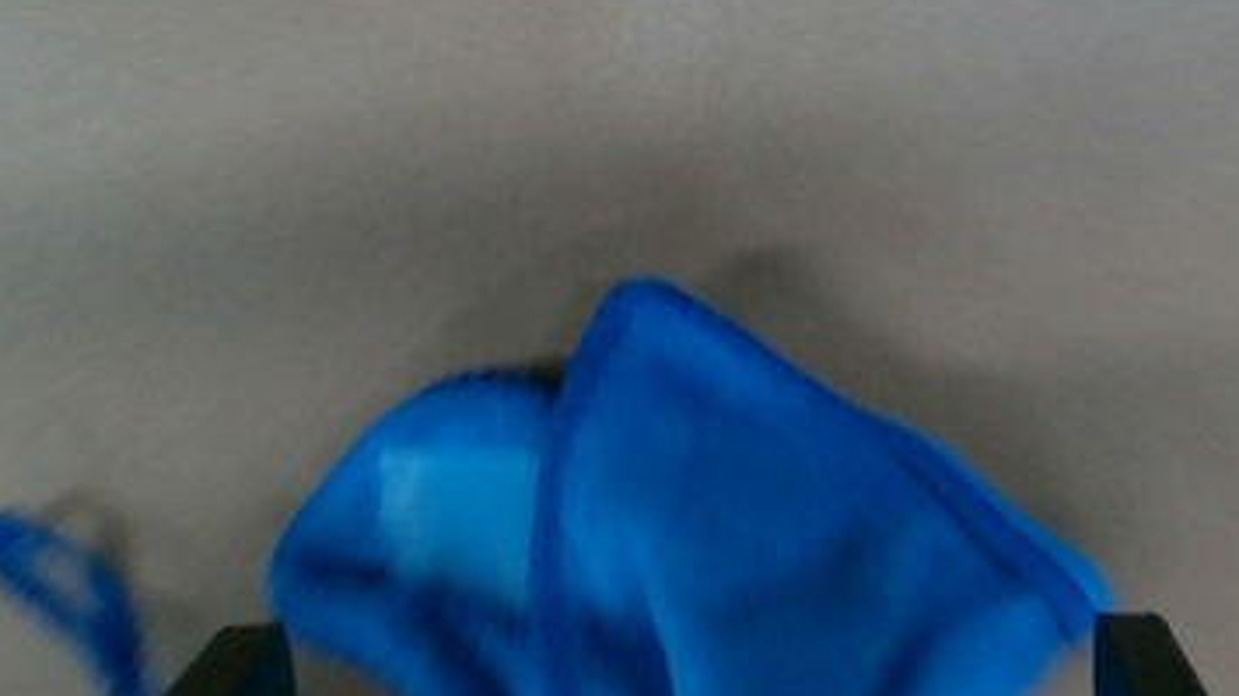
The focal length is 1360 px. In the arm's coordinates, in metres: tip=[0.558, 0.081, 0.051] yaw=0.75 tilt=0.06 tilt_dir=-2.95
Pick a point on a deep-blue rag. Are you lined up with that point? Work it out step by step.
Deep-blue rag: pixel (687, 610)
Spot straight below the gripper: (721, 546)
Error right in the picture ≈ -0.005 m
Error up in the picture ≈ -0.009 m
Picture right, in the arm's axes = (cos(yaw), sin(yaw)) = (cos(0.75), sin(0.75)) = (0.732, 0.682)
Picture up, in the arm's axes = (-sin(yaw), cos(yaw)) = (-0.682, 0.732)
Move = error right × picture right + error up × picture up = -0.005 × (0.732, 0.682) + (-0.009) × (-0.682, 0.732) = (0.002, -0.010) m
Goal = tip + move = (0.558, 0.081) + (0.002, -0.010) = (0.560, 0.071) m
Length of the move = √(0.002² + (-0.010)²) = 0.010 m
Lined up (within 0.02 m)? 0.010 < 0.02, so yes
